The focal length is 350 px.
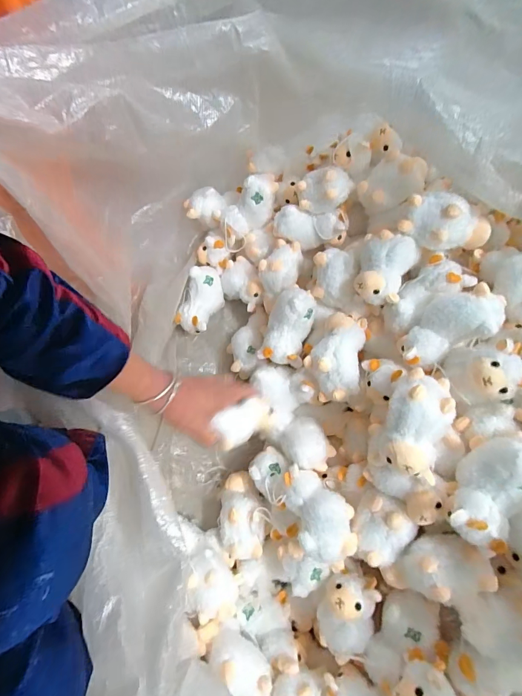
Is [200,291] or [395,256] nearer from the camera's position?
[395,256]

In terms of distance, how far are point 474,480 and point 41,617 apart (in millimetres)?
390

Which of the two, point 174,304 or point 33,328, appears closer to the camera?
point 33,328

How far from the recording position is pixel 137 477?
37.6cm

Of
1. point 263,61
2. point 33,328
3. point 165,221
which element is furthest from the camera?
point 165,221

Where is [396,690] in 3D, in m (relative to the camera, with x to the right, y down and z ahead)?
(0.142, 0.359, 0.371)

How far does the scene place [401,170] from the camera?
51.6cm

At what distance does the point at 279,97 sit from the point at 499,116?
0.847 ft

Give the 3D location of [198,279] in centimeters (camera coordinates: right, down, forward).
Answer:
(-11.2, -12.3, 63.5)

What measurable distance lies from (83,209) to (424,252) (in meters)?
0.469

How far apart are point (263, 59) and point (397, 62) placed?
0.472 ft

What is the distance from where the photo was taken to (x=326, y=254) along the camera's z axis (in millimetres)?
533

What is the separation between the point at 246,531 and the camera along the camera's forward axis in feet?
1.655

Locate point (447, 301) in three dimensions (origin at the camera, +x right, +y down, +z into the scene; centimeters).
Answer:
(23.1, -5.8, 43.9)

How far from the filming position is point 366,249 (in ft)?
1.626

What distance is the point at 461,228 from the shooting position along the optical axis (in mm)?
458

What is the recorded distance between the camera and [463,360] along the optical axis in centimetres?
43.5

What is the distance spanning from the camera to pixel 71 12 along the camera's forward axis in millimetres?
354

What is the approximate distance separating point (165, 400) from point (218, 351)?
22.5cm

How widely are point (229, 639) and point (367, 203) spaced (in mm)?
652

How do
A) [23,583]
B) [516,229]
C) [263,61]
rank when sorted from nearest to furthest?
[23,583] < [263,61] < [516,229]

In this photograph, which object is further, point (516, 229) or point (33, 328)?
point (516, 229)

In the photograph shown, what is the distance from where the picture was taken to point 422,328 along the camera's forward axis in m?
0.460
